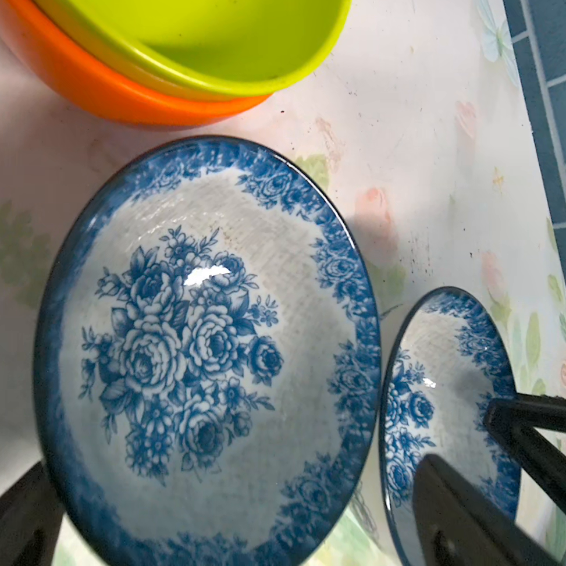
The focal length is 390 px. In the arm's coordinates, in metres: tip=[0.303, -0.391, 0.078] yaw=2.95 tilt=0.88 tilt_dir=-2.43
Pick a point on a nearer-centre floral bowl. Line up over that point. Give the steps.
Nearer-centre floral bowl: pixel (205, 346)
Going straight down, the gripper lands at: (170, 430)
Offset right in the image ≈ 0.016 m
Offset up in the image ≈ 0.022 m
Image right, in the arm's axes = (cos(yaw), sin(yaw)) = (cos(2.95), sin(2.95)) = (-0.982, 0.190)
Image up, in the arm's axes = (-sin(yaw), cos(yaw)) = (-0.190, -0.982)
Move = offset right · image right + offset up · image up = 0.016 · (-0.982, 0.190) + 0.022 · (-0.190, -0.982) = (-0.020, -0.019) m
Target = tip + move = (0.303, -0.391) + (-0.020, -0.019) = (0.283, -0.410) m
Length of the move = √((-0.020)² + (-0.019)²) = 0.028 m
Already lined up (within 0.02 m)? 0.028 ≥ 0.02, so no
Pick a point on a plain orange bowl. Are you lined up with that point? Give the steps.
Plain orange bowl: pixel (77, 55)
Going straight down, the gripper lands at: (170, 430)
Offset right in the image ≈ -0.042 m
Offset up in the image ≈ 0.090 m
Image right, in the arm's axes = (cos(yaw), sin(yaw)) = (cos(2.95), sin(2.95)) = (-0.982, 0.190)
Image up, in the arm's axes = (-sin(yaw), cos(yaw)) = (-0.190, -0.982)
Move = offset right · image right + offset up · image up = -0.042 · (-0.982, 0.190) + 0.090 · (-0.190, -0.982) = (0.024, -0.096) m
Target = tip + move = (0.303, -0.391) + (0.024, -0.096) = (0.327, -0.487) m
Length of the move = √(0.024² + (-0.096)²) = 0.099 m
Lined up (within 0.02 m)? 0.099 ≥ 0.02, so no
